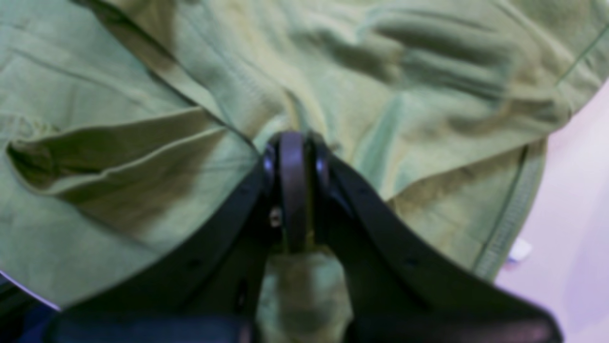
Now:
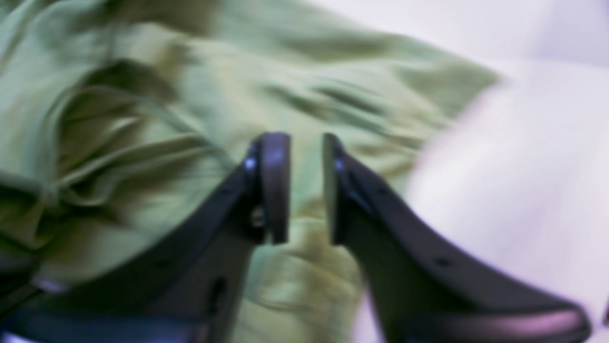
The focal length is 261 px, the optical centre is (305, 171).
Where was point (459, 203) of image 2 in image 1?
[606, 217]
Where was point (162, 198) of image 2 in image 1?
[181, 204]
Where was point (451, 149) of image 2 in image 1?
[601, 136]
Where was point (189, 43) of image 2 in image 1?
out of view
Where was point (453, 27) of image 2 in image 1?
out of view
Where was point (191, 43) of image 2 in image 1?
out of view
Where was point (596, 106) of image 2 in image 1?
out of view
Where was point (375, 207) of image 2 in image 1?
on the gripper
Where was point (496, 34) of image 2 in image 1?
out of view
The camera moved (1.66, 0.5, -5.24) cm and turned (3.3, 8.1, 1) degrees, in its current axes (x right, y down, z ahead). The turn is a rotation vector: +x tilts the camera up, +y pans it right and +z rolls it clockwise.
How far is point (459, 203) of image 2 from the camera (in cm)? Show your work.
Same point in image 1: (606, 217)
Lens distortion: too large to triangulate
Estimated depth ≈ 20.7 cm
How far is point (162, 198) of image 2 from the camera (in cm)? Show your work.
Same point in image 1: (181, 204)
Lens distortion: small
With the camera's turn undone = (181, 204) rotated by (-3.3, -8.1, -1) degrees = (131, 226)
Shift in x = 131 - 162 = -31 px
Pixels from centre = 131 - 305 = -174 px
Depth = (focal length * move right - pixels from centre * move ahead) / shift = (261 * 1.66 - (-174) * (-5.24)) / (-31) = (433.26 - 911.76) / (-31) = -478.5 / (-31) = 15.4 cm
